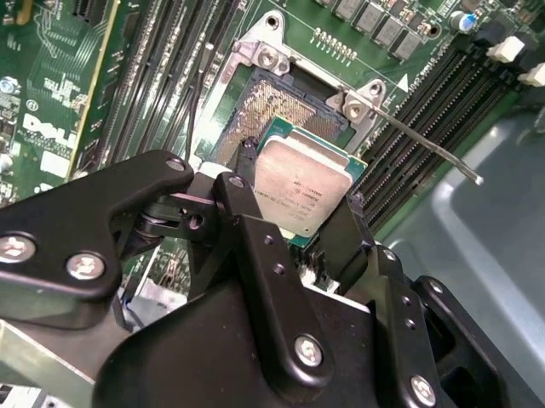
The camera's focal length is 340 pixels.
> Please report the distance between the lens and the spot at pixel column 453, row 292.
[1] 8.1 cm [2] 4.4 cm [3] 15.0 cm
3
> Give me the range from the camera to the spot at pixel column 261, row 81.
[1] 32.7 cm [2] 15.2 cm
2
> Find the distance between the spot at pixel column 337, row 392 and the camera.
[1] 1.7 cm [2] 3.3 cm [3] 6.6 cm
3
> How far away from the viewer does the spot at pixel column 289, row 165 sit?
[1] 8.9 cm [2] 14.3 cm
2
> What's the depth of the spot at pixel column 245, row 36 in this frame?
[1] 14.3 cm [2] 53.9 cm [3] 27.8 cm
1
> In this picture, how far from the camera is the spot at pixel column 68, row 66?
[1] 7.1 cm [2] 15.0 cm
2
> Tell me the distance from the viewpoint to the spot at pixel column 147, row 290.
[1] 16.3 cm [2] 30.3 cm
1
